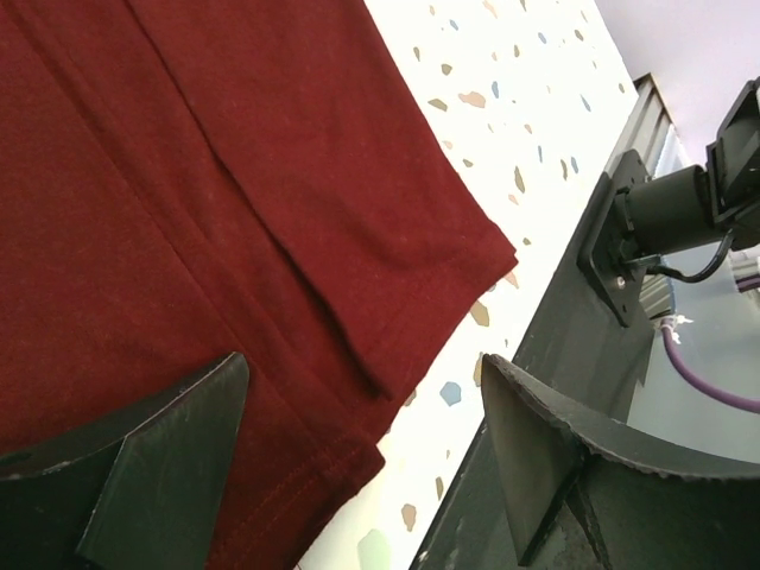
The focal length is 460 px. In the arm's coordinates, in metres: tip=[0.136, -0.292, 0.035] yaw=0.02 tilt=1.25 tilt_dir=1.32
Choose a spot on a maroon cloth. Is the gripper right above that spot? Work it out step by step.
Maroon cloth: pixel (228, 178)
Spot straight below the gripper: (318, 373)
Gap right in the image ≈ -0.040 m
Gap up in the image ≈ 0.065 m
Image right, in the arm's axes = (cos(yaw), sin(yaw)) = (cos(0.02), sin(0.02)) = (1.000, 0.020)
Image up, in the arm's axes = (-sin(yaw), cos(yaw)) = (-0.020, 1.000)
Move = gap right * image right + gap up * image up = -0.040 * (1.000, 0.020) + 0.065 * (-0.020, 1.000) = (-0.041, 0.064) m
Target = tip + move = (0.136, -0.292) + (-0.041, 0.064) = (0.095, -0.228) m
Distance to move = sqrt((-0.041)^2 + 0.064^2) = 0.076 m
Lined up (within 0.02 m)? 0.076 >= 0.02, so no
